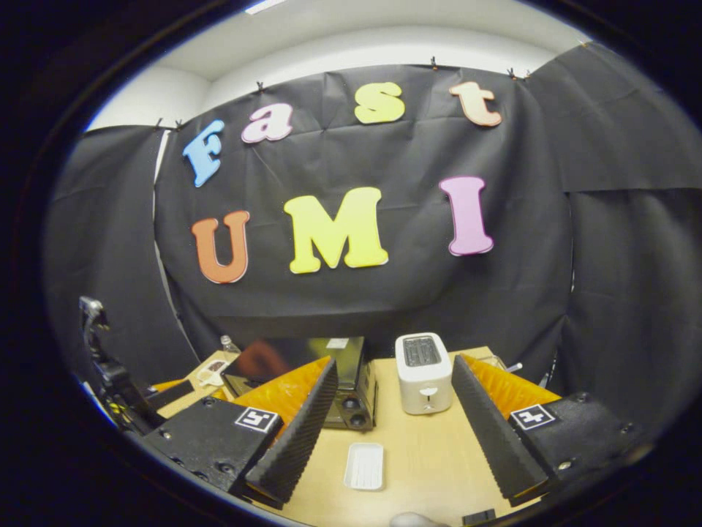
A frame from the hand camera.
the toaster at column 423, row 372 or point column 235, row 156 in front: The toaster at column 423, row 372
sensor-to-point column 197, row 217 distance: 83.6cm
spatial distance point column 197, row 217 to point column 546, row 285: 145.2cm
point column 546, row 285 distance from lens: 65.7cm
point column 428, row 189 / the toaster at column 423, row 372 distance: 63.7cm
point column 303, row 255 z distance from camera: 84.0cm
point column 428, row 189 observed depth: 73.1cm
